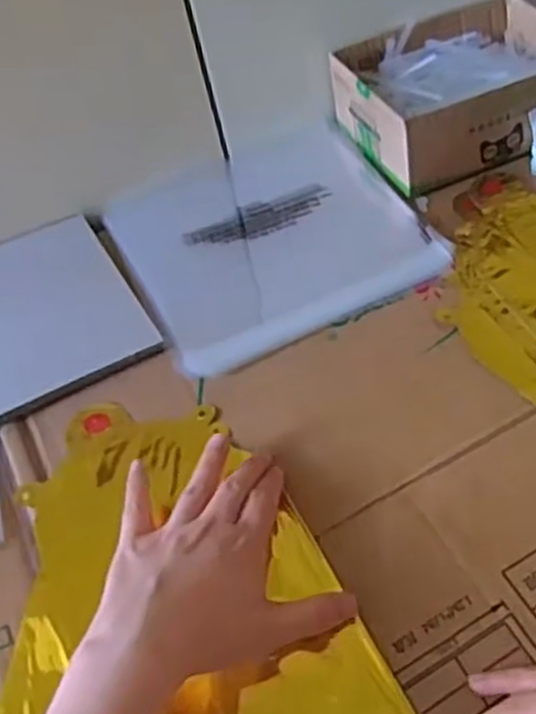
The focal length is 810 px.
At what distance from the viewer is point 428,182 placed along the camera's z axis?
24.99 inches

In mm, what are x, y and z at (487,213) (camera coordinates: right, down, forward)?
(172, -111, 609)

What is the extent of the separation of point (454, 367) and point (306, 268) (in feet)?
0.461

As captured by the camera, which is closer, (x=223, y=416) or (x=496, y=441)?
(x=496, y=441)

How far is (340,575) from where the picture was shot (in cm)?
44.2

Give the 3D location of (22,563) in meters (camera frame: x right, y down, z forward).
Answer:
(-0.135, 0.118, 0.486)

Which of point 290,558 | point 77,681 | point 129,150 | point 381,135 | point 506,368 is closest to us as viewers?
point 77,681

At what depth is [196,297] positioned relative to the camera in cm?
59.3

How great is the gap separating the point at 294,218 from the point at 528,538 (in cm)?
31.8

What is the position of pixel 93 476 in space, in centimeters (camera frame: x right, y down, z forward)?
(-10.0, 7.2, 50.6)

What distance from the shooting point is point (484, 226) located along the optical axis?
0.602 m

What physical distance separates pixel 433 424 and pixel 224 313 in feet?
0.571

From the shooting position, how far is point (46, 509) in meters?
0.499

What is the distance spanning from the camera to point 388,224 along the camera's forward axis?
614 millimetres

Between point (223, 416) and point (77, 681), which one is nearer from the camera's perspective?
point (77, 681)

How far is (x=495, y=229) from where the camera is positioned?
1.958 ft

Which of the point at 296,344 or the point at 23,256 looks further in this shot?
the point at 23,256

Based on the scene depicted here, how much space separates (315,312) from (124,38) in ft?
0.879

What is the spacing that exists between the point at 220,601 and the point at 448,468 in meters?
0.161

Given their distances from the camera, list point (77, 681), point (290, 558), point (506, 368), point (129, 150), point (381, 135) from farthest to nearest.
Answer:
point (129, 150) → point (381, 135) → point (506, 368) → point (290, 558) → point (77, 681)

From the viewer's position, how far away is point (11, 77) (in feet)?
2.128

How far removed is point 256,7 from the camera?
67.6cm

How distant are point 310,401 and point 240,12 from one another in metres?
0.344
